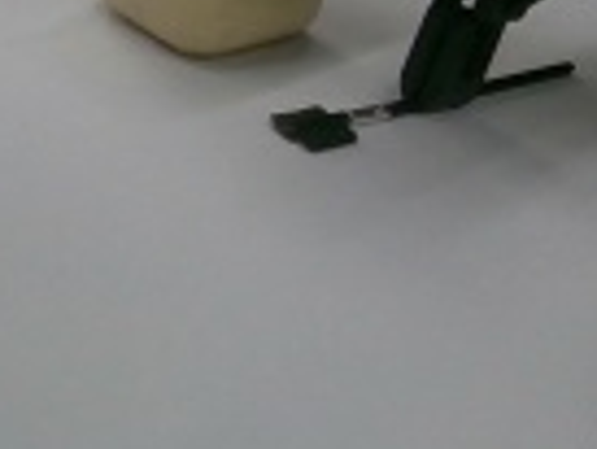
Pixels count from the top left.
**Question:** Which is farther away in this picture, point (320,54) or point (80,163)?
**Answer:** Point (320,54)

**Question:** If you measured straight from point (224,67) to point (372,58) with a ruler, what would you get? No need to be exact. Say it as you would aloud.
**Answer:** Seven centimetres

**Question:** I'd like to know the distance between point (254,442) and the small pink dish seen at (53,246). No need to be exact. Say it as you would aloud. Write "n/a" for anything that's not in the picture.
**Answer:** n/a

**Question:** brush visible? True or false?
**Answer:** True

